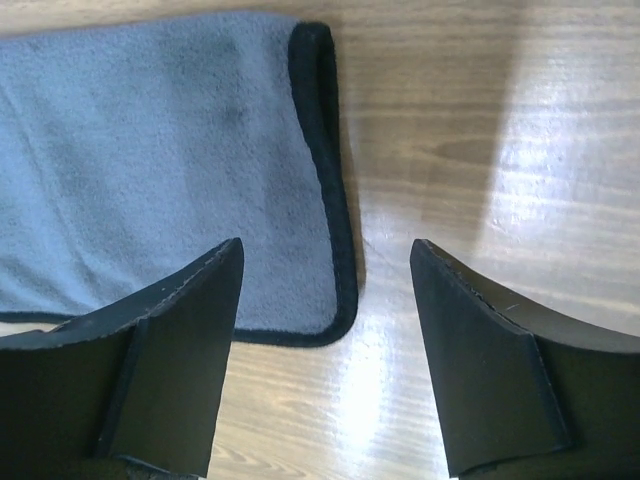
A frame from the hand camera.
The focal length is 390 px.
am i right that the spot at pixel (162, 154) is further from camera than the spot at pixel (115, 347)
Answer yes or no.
Yes.
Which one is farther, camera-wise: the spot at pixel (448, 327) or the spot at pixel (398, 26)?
The spot at pixel (398, 26).
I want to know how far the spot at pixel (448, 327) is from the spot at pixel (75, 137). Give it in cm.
20.9 cm.
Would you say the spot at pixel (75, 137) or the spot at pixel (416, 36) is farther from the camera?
The spot at pixel (75, 137).
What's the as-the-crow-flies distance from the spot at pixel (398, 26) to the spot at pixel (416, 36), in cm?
0.8 cm.
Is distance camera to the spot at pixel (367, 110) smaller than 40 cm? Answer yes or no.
Yes.
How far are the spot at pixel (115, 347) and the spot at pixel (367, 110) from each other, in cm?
13.1 cm.
